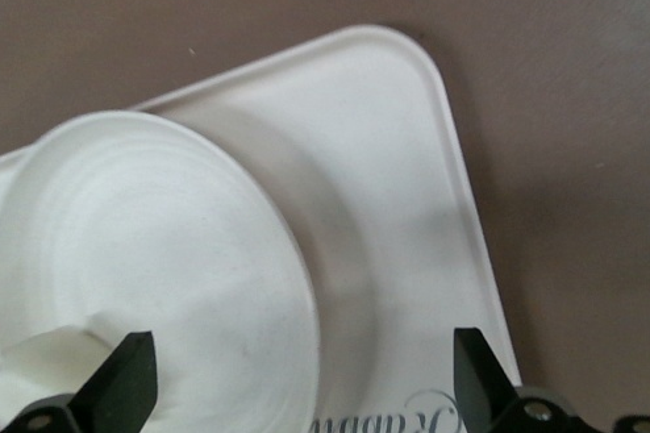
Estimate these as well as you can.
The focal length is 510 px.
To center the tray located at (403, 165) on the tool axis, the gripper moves 0.039 m right and 0.048 m up.
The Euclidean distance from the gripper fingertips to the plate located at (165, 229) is 0.128 m.
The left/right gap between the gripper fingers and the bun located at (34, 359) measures 0.142 m left.
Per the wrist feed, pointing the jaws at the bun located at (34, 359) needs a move down.
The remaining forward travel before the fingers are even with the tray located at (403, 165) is 0.059 m.
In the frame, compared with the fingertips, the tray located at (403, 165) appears higher.
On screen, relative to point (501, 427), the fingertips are higher.
